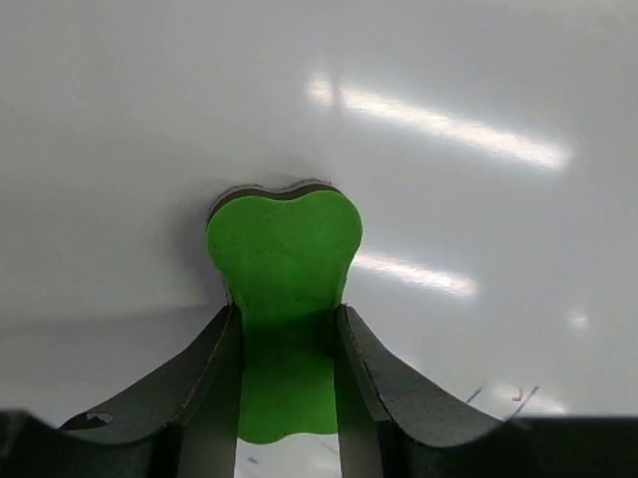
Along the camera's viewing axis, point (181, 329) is 5.7 inches out.
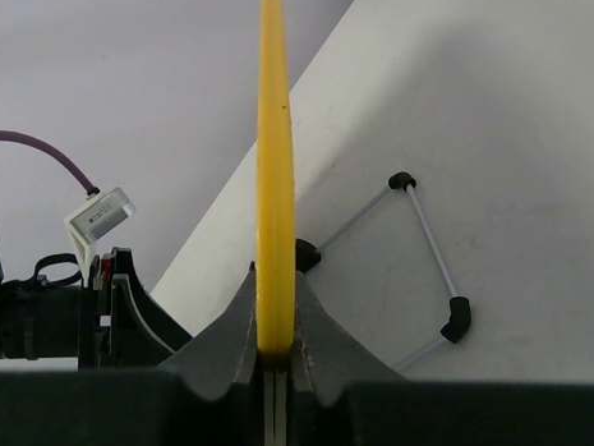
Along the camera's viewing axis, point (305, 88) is 26.9 inches out.
